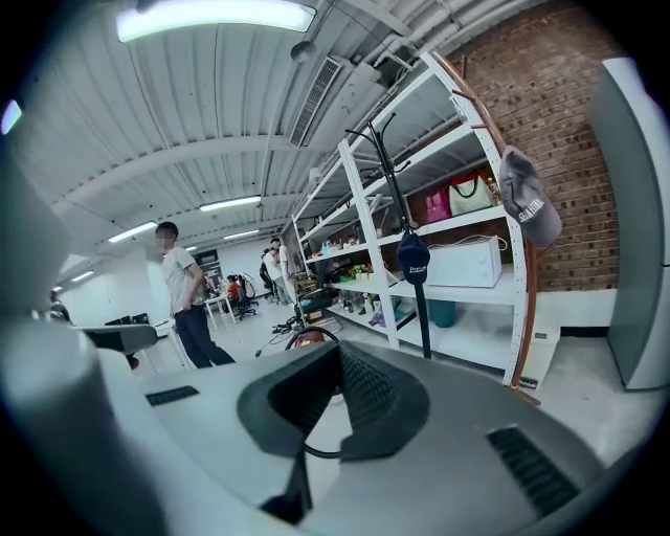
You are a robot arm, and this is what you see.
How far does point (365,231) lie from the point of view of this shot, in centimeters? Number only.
135.4
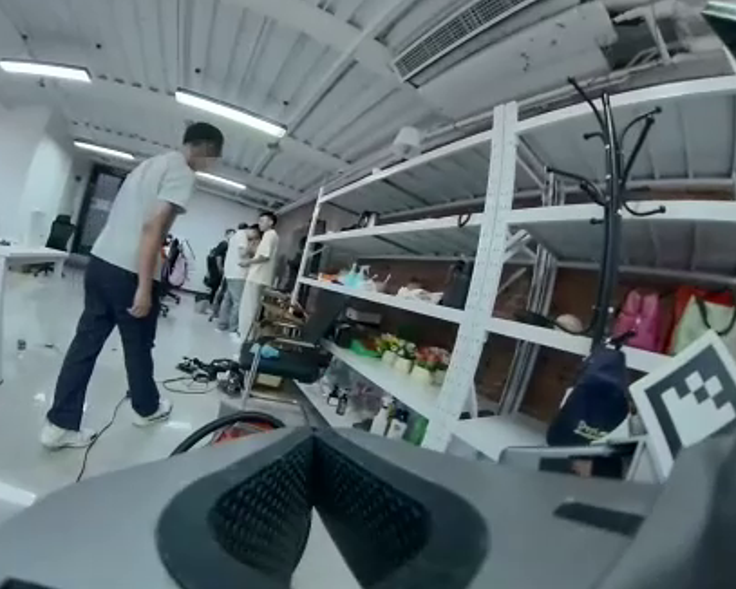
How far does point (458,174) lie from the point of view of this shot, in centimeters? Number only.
165.9
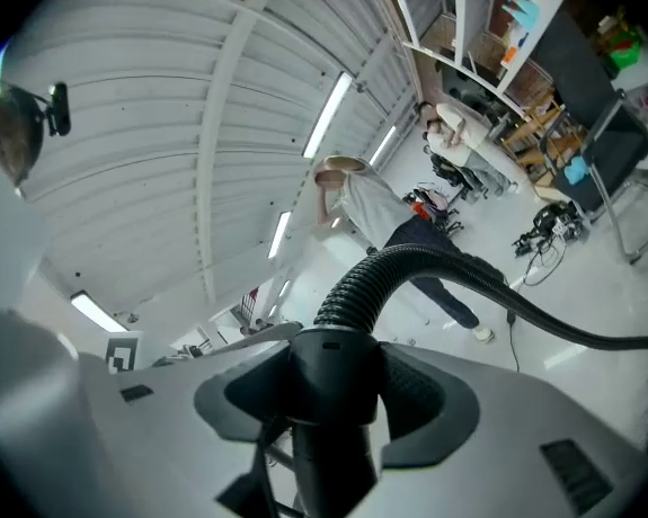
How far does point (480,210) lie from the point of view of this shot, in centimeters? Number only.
231.2
